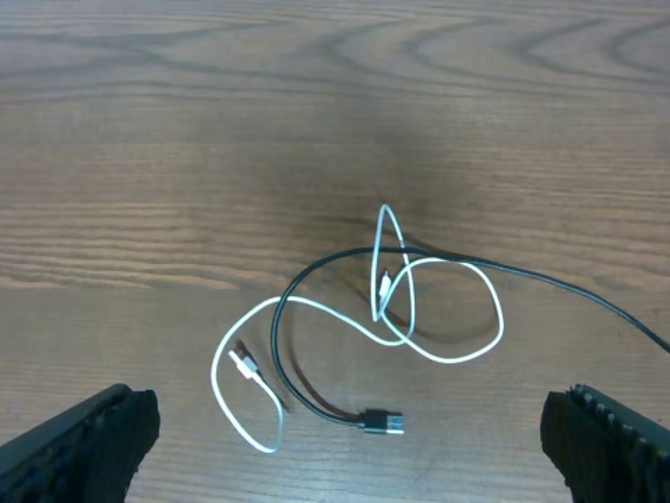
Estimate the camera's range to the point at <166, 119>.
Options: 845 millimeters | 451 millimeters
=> 451 millimeters
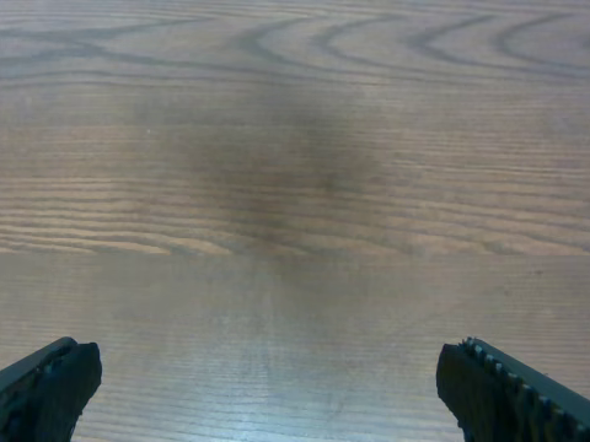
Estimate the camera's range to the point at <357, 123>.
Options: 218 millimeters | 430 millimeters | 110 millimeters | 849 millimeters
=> 430 millimeters
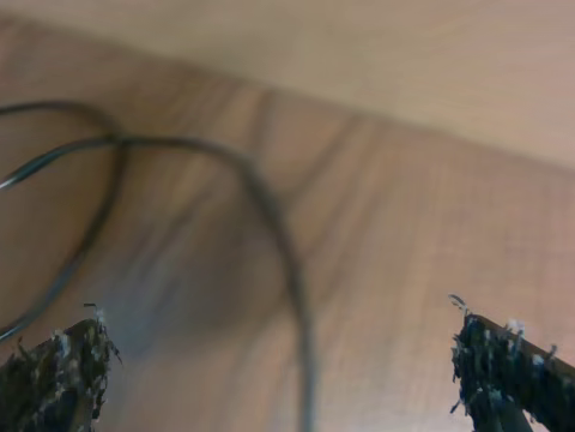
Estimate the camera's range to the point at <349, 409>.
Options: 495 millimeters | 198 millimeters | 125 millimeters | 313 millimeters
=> 198 millimeters
